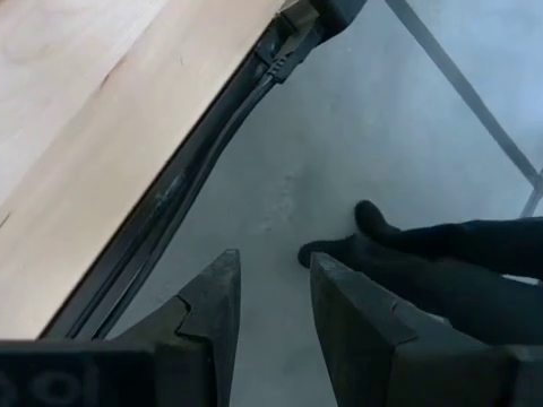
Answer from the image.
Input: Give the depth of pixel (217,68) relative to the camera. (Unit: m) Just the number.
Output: 0.211
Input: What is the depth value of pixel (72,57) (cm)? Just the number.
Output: 17.7
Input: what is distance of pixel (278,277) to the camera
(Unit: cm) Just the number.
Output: 119.2
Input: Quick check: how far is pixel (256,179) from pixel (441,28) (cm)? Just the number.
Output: 97.0
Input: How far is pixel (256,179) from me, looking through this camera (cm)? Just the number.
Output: 114.4
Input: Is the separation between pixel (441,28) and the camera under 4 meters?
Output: yes
